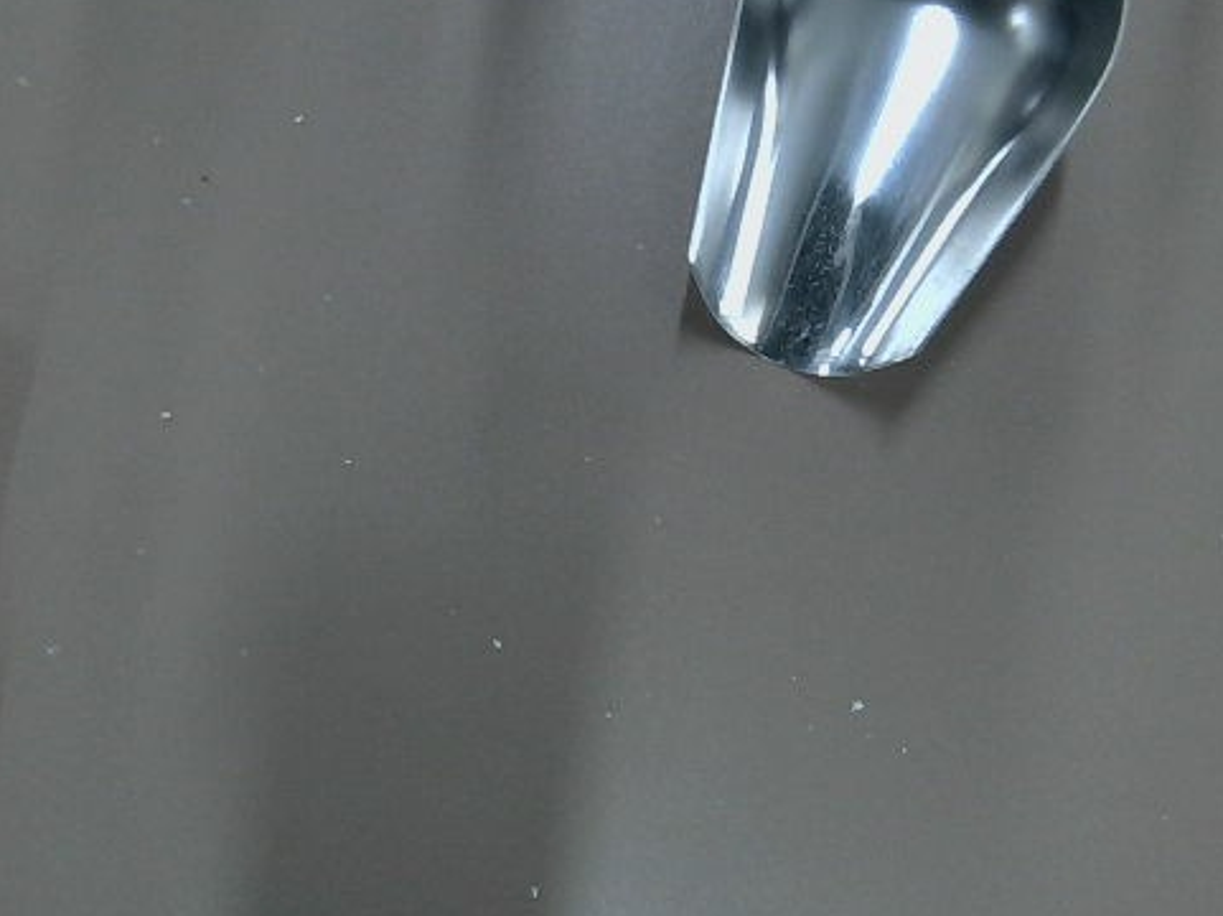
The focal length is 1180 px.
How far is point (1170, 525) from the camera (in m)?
0.328
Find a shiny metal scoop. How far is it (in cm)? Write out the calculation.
Pixel: (908, 95)
Endpoints: (727, 61), (1069, 140)
Apparent size = √((1069 − 727)² + (140 − 61)²) = 351 px
True size ≈ 9.2 cm
Distance = focal length × true size ÷ apparent size = 1180 × 9.2 ÷ 351 = 30.9 cm
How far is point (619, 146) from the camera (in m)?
0.345
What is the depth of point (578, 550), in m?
0.335
